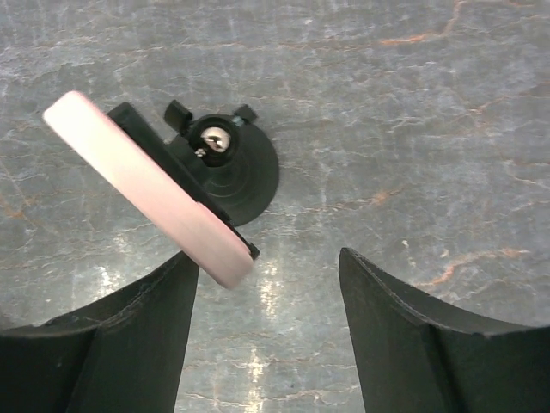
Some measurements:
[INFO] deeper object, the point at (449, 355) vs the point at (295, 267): the point at (295, 267)
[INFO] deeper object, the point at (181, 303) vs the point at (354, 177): the point at (354, 177)
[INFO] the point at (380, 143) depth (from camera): 359 millimetres
